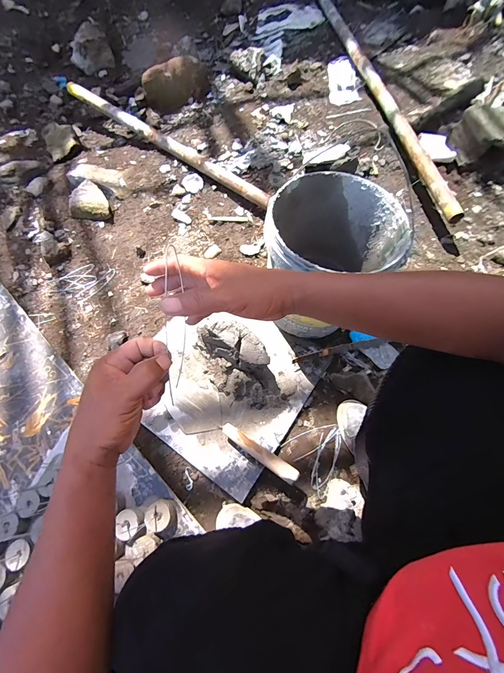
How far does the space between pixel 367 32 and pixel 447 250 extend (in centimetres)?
116.5

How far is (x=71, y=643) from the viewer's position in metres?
0.247

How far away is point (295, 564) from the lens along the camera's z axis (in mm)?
359

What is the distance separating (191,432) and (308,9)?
74.30 inches

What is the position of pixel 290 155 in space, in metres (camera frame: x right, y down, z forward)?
(0.143, -0.669, 1.116)

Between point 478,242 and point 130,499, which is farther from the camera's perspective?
point 478,242

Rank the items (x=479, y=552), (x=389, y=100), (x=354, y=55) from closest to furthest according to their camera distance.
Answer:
(x=479, y=552)
(x=389, y=100)
(x=354, y=55)

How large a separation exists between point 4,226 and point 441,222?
4.817 ft

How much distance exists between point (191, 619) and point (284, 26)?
2.011 m

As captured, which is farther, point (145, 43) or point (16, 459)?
point (145, 43)

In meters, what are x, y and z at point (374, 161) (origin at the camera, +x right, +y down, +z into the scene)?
(0.441, -0.628, 1.083)

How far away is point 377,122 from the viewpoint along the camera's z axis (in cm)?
111.8

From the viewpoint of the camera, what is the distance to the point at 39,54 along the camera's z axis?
4.738ft

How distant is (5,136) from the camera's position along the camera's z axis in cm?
127.9

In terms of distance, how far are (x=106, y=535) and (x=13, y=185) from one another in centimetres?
125.9

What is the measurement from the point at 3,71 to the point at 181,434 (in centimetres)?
191.8

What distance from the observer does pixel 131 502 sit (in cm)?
66.0

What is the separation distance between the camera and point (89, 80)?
56.22 inches

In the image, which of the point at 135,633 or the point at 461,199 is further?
the point at 461,199

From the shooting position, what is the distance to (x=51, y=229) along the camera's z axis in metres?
0.998

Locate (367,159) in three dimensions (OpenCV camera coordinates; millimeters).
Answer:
(417, -640, 1088)

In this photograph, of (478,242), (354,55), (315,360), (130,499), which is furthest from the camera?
(354,55)

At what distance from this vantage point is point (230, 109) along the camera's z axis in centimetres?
122.2
